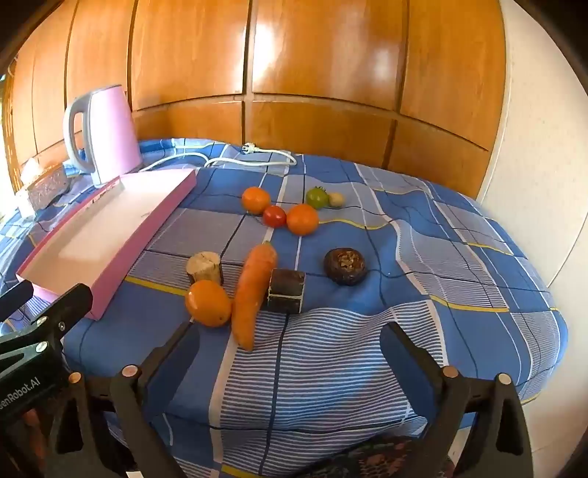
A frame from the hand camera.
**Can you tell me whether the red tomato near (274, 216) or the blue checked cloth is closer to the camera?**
The closer one is the blue checked cloth.

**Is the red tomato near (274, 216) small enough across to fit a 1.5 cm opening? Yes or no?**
no

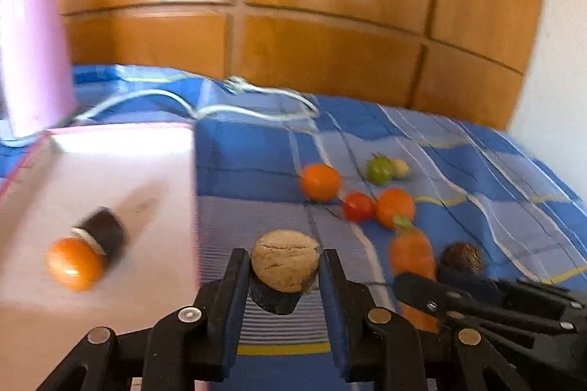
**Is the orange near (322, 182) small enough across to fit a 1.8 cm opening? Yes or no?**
no

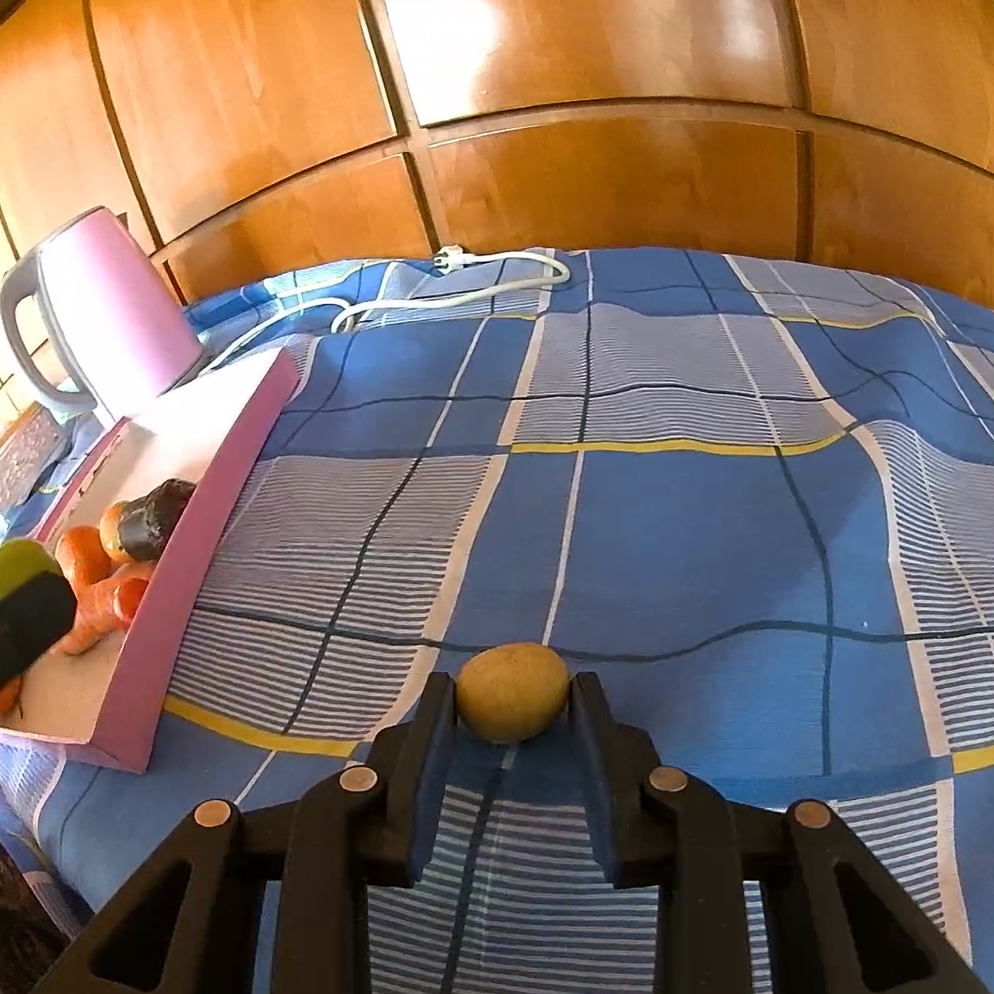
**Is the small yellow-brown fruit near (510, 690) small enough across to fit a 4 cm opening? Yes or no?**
yes

